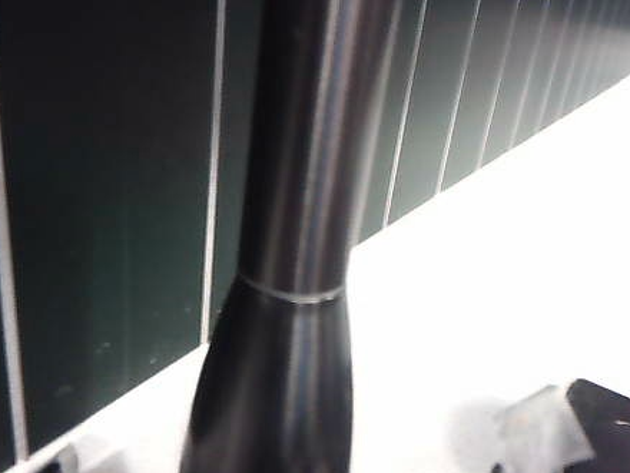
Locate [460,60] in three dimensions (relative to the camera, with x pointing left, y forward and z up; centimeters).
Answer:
(-7.3, 32.2, 8.8)

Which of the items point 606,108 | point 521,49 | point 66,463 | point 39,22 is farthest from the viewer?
point 606,108

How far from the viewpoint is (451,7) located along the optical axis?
0.958ft

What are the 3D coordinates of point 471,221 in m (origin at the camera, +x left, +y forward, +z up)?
(-0.103, 0.424, 0.010)

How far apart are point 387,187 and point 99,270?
0.17 m

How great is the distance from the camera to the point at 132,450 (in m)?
0.20

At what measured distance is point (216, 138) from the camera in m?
0.20

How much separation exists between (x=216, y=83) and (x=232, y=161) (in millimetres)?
28

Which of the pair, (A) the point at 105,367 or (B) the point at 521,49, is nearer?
(A) the point at 105,367

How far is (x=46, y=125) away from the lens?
146 millimetres

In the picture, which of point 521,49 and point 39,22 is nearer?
point 39,22

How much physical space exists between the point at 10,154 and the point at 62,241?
0.090 feet

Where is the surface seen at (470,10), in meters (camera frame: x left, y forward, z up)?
(-0.074, 0.309, 0.108)

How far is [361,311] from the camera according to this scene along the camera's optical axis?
12.61 inches

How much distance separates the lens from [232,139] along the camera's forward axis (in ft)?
0.66

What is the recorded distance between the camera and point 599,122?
2.114ft

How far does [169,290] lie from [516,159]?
13.12 inches

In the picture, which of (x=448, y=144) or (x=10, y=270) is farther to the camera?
(x=448, y=144)

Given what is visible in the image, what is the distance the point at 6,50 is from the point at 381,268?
22.7cm

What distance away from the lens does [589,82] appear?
1.800 feet

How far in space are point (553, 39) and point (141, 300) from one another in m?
0.35

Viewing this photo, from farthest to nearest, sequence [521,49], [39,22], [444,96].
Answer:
[521,49], [444,96], [39,22]

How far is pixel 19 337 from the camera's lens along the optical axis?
16.2 centimetres
